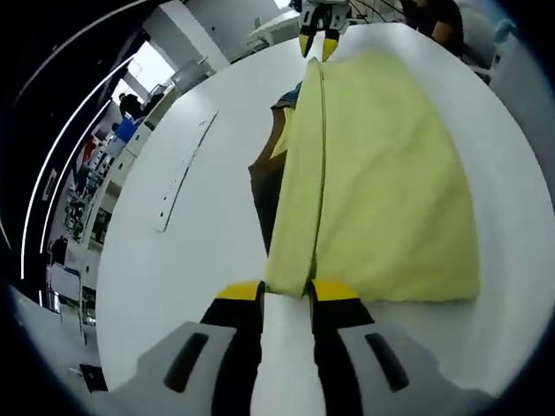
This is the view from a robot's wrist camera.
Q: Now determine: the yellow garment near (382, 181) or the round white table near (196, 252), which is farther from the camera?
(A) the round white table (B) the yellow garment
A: A
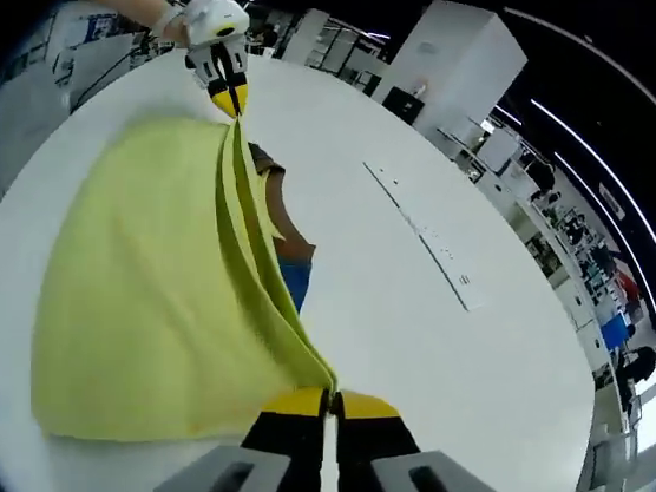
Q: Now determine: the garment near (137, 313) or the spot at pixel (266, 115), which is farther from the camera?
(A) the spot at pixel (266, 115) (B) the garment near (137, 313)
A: A
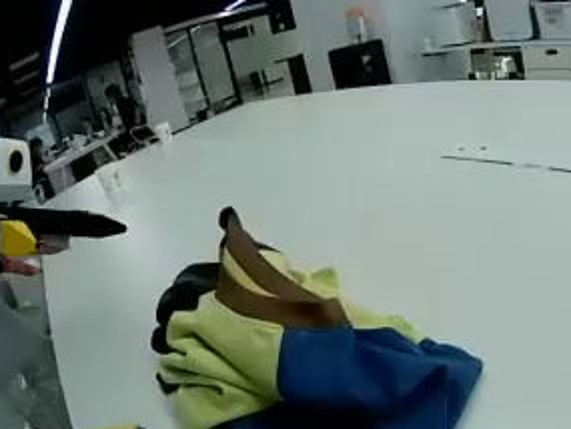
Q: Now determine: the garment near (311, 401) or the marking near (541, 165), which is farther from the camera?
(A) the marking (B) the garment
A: A
